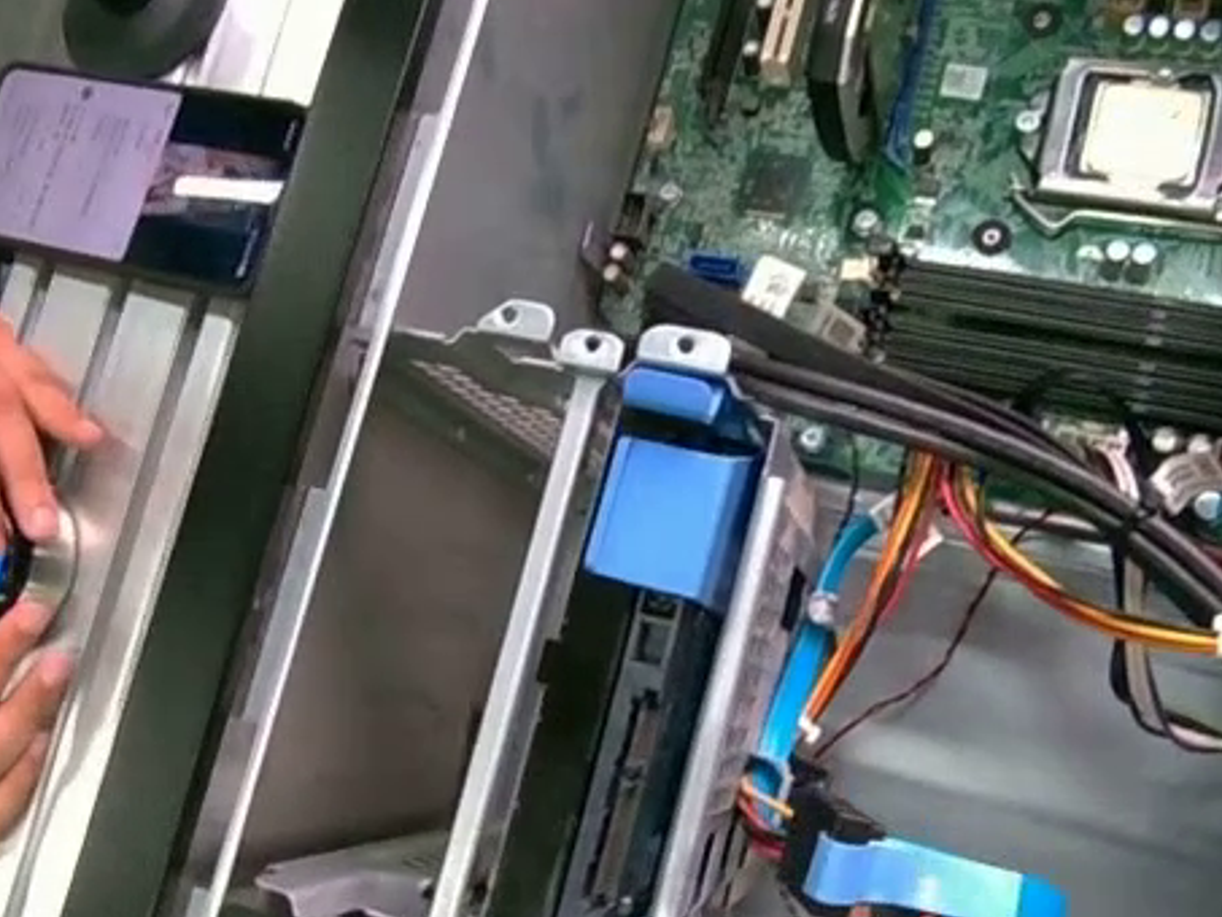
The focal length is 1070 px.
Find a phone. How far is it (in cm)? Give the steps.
Pixel: (149, 179)
Edges: (108, 266), (144, 83)
Size in the image = √((144 − 108)² + (266 − 83)²) = 187 px
Actual size ≈ 7.8 cm
Depth = focal length × actual size / size in the image = 1070 × 7.8 / 187 = 44.6 cm
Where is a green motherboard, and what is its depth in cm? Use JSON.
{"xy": [1196, 98], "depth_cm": 32.1}
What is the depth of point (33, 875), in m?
0.399
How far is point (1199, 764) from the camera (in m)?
0.311
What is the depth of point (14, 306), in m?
0.444
